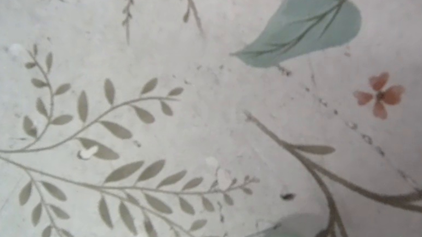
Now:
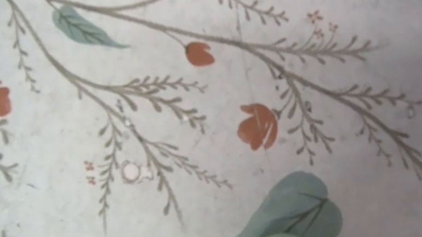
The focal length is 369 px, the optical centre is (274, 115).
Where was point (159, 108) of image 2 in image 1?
out of view
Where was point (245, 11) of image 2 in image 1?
out of view
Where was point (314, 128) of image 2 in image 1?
out of view
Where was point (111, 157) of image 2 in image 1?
out of view
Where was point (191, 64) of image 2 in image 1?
out of view
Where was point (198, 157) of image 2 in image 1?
out of view
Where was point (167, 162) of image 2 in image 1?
out of view
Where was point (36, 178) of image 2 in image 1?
out of view
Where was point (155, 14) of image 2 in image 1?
out of view
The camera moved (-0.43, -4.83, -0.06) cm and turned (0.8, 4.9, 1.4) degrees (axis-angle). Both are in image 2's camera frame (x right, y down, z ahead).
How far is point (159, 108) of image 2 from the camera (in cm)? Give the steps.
Match in image 1: out of view, so can't triangulate
Estimated depth ~ 10.3 cm
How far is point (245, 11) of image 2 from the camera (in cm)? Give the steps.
Match in image 1: out of view, so can't triangulate
Estimated depth ~ 10.0 cm
